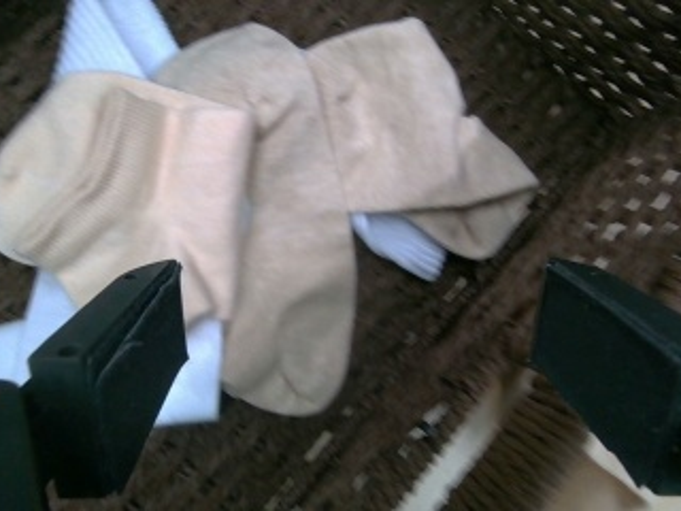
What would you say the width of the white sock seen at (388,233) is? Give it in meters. 0.018m
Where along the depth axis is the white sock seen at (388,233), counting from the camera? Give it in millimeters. 210mm
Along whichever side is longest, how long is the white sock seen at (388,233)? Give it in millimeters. 47mm
